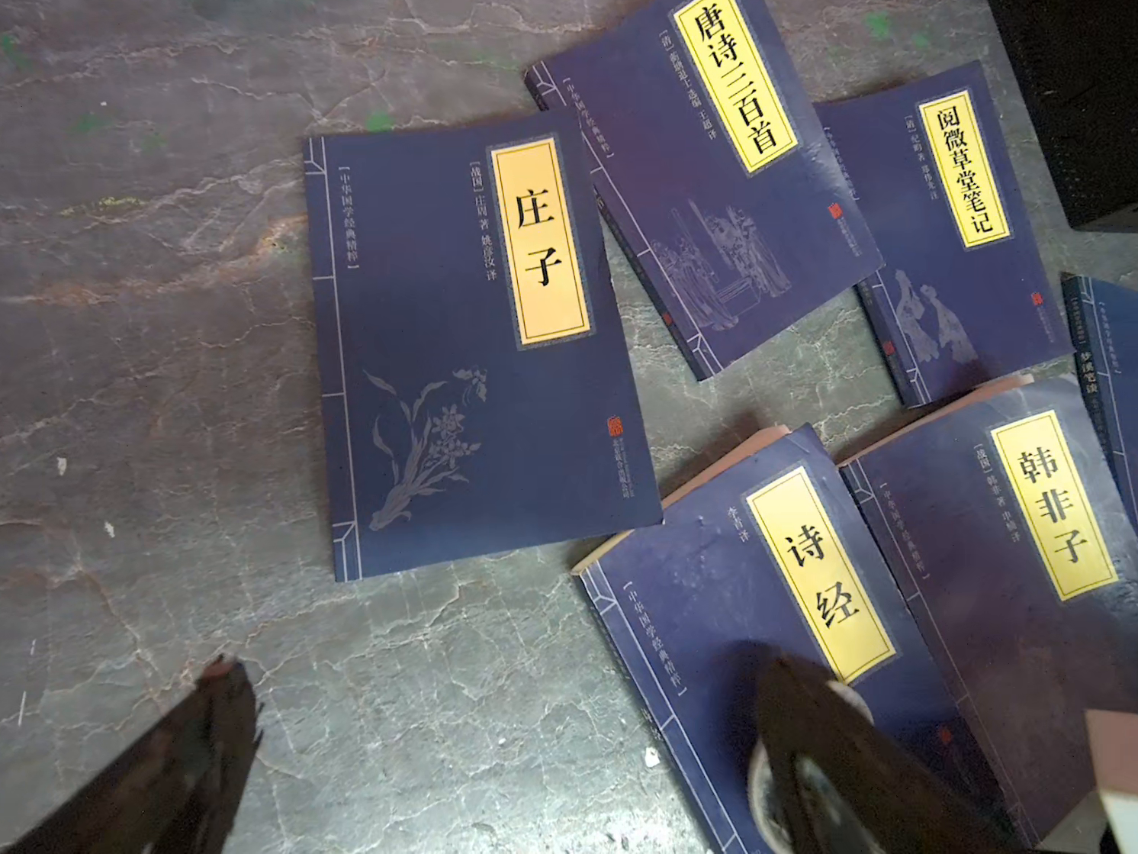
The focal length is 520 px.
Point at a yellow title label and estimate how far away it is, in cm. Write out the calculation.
Position in the image: (708, 19)
Edges: (706, 89), (764, 64)
Size in pixels = sqrt((764 - 706)^2 + (89 - 64)^2) = 63 px
True size: about 3.3 cm
Distance = focal length * true size / size in pixels = 520 * 3.3 / 63 = 27.2 cm
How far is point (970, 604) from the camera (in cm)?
26.7
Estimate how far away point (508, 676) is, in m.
0.21
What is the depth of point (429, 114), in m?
0.27
